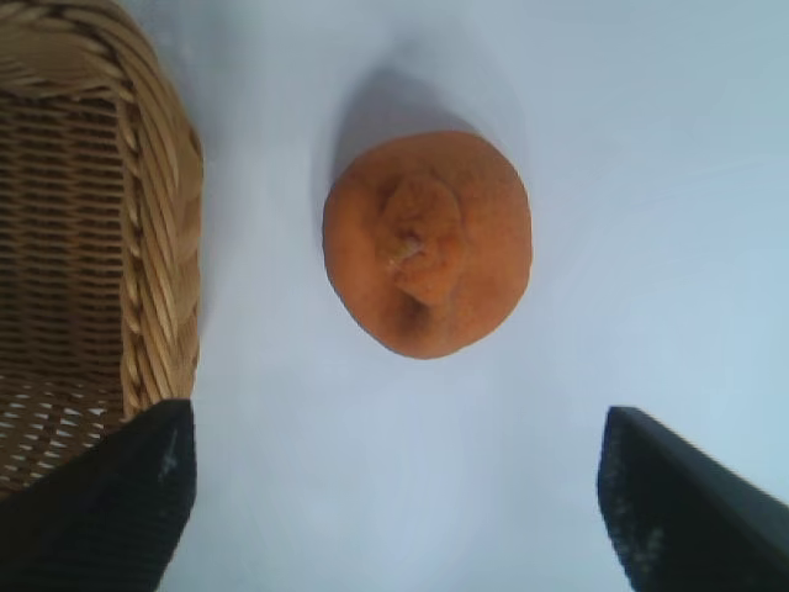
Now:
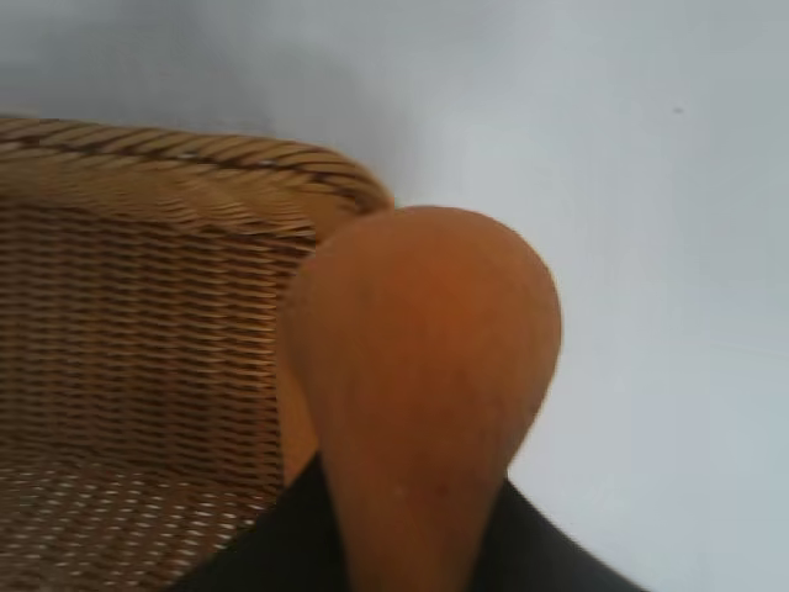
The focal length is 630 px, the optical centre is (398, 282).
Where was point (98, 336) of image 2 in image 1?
out of view
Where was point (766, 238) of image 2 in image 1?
[597, 95]
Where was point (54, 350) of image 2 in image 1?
out of view
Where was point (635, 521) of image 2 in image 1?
[467, 386]
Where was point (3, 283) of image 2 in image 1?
out of view
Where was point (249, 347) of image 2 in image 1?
[57, 227]
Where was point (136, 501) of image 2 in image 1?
out of view
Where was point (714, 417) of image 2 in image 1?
[542, 283]
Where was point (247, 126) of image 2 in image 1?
out of view
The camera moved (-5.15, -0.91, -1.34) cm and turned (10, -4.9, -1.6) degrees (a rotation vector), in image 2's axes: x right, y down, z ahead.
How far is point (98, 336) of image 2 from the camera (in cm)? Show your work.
Match in image 1: out of view, so can't triangulate
Estimated depth ≈ 30.5 cm
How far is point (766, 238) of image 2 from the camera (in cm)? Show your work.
Match in image 1: (597, 95)
Lens distortion: small
Corrected for the turn = (597, 95) rotated by (-10, 4.9, 1.6) degrees = (654, 212)
Shift in x = 654 - 766 = -112 px
Pixels from centre = 654 - 398 = 256 px
Depth = (focal length * move right - pixels from centre * move ahead) / shift = (630 * (-5.15) - 256 * (-1.34)) / (-112) = (-3244.5 - (-343.04)) / (-112) = -2901.46 / (-112) = 25.9 cm
